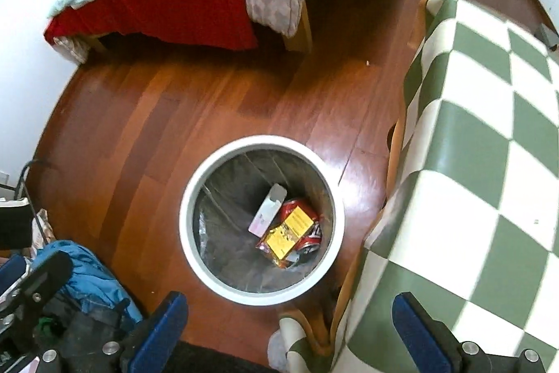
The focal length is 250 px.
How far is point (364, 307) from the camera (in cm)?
18.6
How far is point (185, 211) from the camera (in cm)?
37.7
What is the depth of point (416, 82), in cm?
28.5
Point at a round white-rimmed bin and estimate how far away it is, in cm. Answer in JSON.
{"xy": [224, 193], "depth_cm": 45.3}
